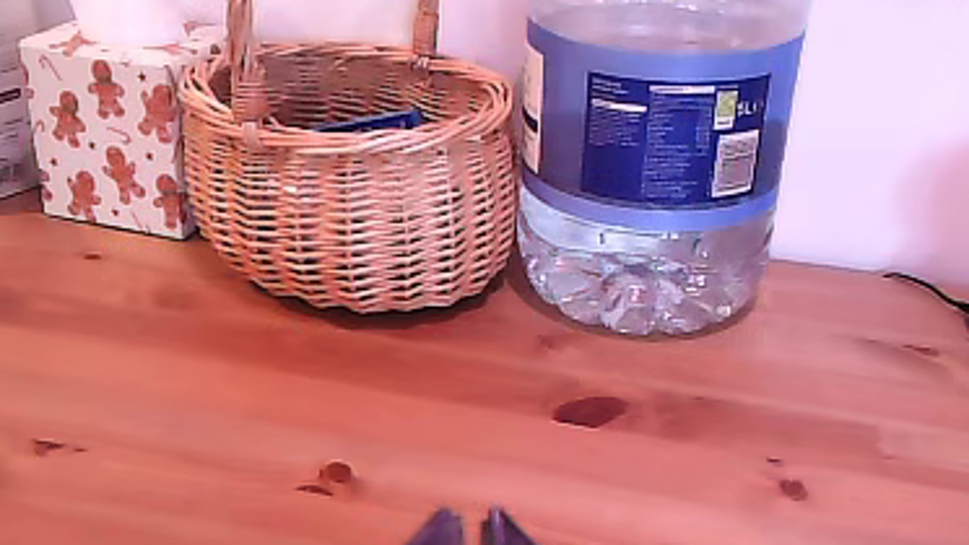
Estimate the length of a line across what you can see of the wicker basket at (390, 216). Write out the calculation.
Real size ≈ 17.8 cm
Edge pixels: (190, 74), (473, 65)
Size in the image = √((473 - 190)² + (74 - 65)²) = 283 px
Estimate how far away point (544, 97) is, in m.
0.652
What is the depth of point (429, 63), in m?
0.766
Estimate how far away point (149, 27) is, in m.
0.773
